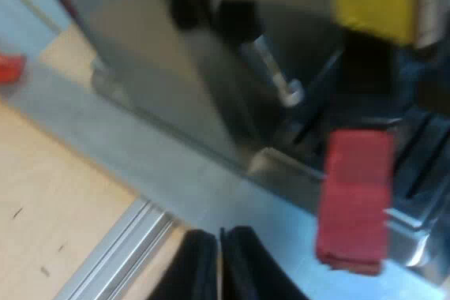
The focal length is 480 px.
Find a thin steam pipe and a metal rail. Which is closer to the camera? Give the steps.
Thin steam pipe: pixel (276, 73), depth ≈ 29.4 cm
Metal rail: pixel (103, 263), depth ≈ 36.4 cm
Compare the depths: 29.4 < 36.4
Answer: thin steam pipe
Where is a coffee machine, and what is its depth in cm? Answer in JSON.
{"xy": [181, 73], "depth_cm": 27.5}
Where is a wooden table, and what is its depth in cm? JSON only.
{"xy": [16, 215], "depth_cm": 43.6}
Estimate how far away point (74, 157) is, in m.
0.453
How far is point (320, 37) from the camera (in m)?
0.336
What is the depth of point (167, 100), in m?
0.326
